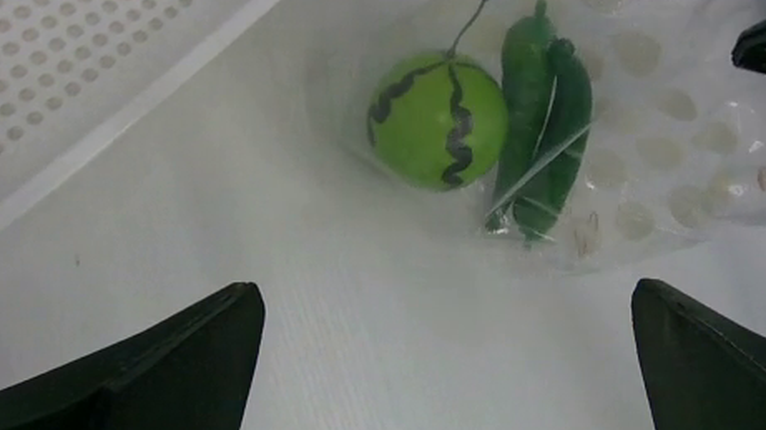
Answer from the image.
Q1. Would a ruler show the lime-green ball as wider than 3 cm? Yes or no?
A1. Yes

Q2. Range to the lime-green ball? I need it in centimetres. Reply in plain English.
A2. From the viewpoint of this photo, the lime-green ball is 33.6 cm away.

